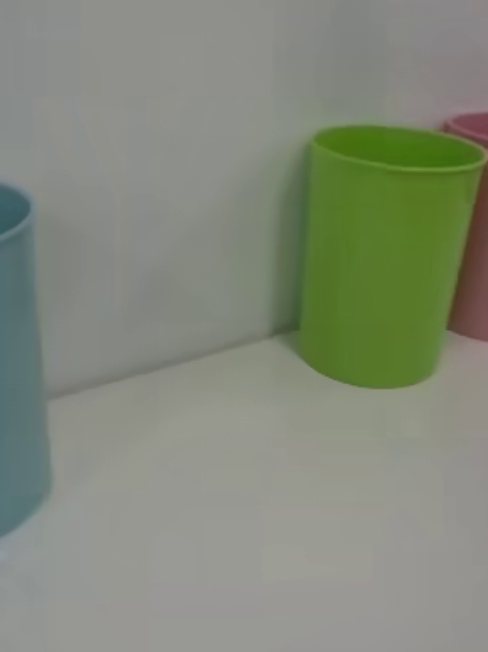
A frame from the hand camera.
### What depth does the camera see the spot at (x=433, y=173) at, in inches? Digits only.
23.1

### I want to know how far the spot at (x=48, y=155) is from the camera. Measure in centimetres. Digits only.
56.1

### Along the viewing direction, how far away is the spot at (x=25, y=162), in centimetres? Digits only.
55.4

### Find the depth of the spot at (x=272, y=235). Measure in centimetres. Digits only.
71.6

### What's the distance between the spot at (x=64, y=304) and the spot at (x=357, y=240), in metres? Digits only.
0.270

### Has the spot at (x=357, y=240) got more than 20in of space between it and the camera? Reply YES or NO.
YES

